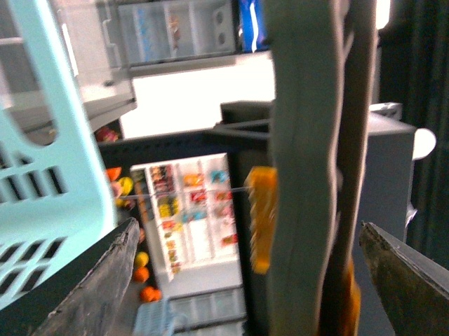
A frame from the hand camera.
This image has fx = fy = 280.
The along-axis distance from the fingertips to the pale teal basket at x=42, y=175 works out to 12 centimeters.
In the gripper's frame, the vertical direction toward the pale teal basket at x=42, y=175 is down.
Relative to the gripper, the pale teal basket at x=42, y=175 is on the left.
